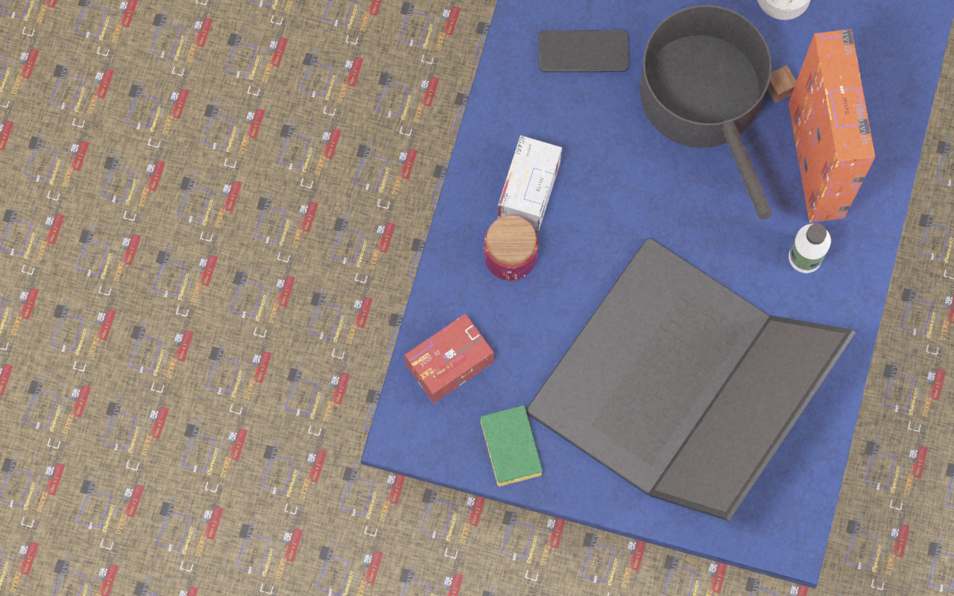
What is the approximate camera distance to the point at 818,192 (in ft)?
11.63

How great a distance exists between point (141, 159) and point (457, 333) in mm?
1083

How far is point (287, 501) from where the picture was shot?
4.21m

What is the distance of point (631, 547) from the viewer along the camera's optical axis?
4184 millimetres

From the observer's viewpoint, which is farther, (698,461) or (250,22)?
(250,22)

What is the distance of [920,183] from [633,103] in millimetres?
886

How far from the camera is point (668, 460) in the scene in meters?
3.54

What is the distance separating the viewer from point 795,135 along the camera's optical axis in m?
3.68

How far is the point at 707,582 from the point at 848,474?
0.33m

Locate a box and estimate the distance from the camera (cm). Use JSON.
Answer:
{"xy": [449, 358], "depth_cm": 353.1}

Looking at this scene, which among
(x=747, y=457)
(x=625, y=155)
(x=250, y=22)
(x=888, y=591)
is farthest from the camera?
(x=250, y=22)

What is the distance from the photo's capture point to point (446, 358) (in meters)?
3.53

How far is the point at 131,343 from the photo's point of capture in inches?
168.71

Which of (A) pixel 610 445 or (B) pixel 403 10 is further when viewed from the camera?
(B) pixel 403 10

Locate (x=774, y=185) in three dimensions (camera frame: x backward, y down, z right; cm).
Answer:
(-367.4, -17.9, 47.2)

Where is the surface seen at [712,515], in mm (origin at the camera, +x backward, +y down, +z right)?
(-3385, 318, 343)

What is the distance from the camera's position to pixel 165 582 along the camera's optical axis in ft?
13.67

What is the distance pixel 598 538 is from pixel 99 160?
3.868ft
